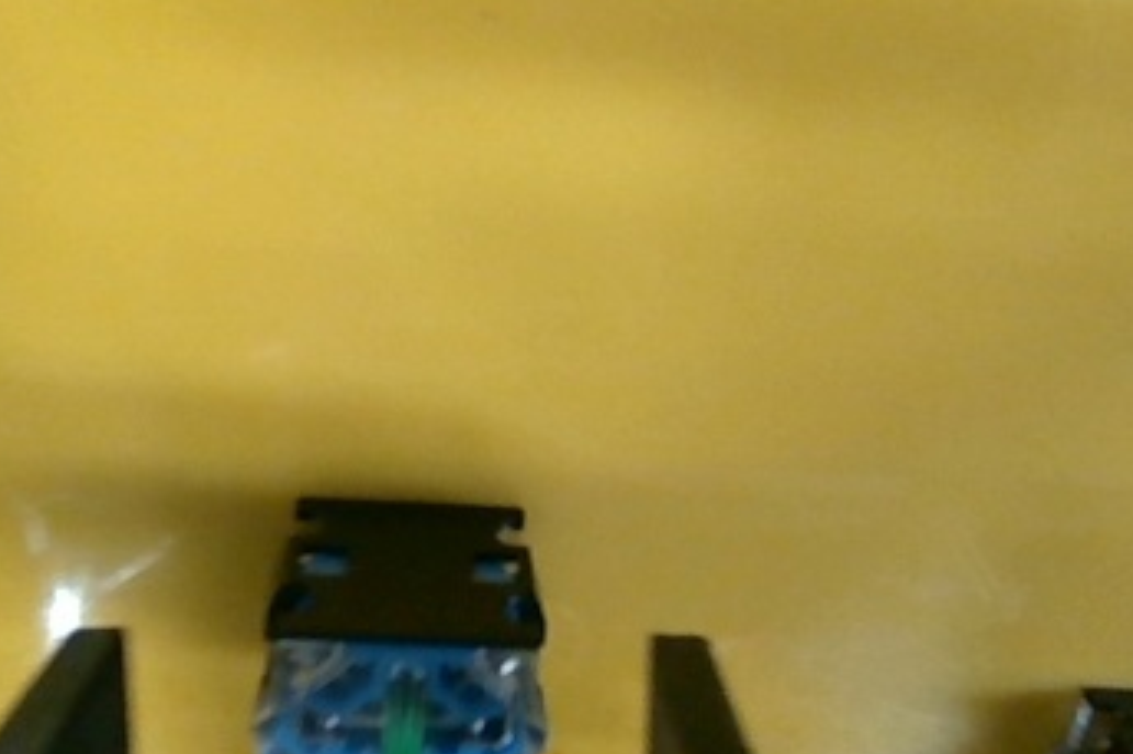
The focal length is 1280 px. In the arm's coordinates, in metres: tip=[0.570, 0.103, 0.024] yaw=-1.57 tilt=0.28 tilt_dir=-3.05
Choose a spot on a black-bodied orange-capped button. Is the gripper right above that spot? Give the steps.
Black-bodied orange-capped button: pixel (403, 706)
Going straight down, the gripper lands at: (398, 696)
Gap right in the image ≈ 0.001 m
Gap up in the image ≈ 0.002 m
Image right, in the arm's axes = (cos(yaw), sin(yaw)) = (cos(-1.57), sin(-1.57)) = (0.001, -1.000)
Image up, in the arm's axes = (-sin(yaw), cos(yaw)) = (1.000, 0.001)
Move = gap right × image right + gap up × image up = 0.001 × (0.001, -1.000) + 0.002 × (1.000, 0.001) = (0.002, -0.001) m
New position = tip + move = (0.570, 0.103) + (0.002, -0.001) = (0.572, 0.102) m
Length of the move = √(0.002² + (-0.001)²) = 0.002 m
Lined up (within 0.02 m)? 0.002 < 0.02, so yes
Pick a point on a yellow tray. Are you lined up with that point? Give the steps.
Yellow tray: pixel (410, 97)
Going straight down, the gripper lands at: (398, 696)
Gap right in the image ≈ 0.004 m
Gap up in the image ≈ 0.073 m
Image right, in the arm's axes = (cos(yaw), sin(yaw)) = (cos(-1.57), sin(-1.57)) = (0.001, -1.000)
Image up, in the arm's axes = (-sin(yaw), cos(yaw)) = (1.000, 0.001)
Move = gap right × image right + gap up × image up = 0.004 × (0.001, -1.000) + 0.073 × (1.000, 0.001) = (0.073, -0.004) m
New position = tip + move = (0.570, 0.103) + (0.073, -0.004) = (0.643, 0.099) m
Length of the move = √(0.073² + (-0.004)²) = 0.073 m
Lined up (within 0.02 m)? 0.073 ≥ 0.02, so no
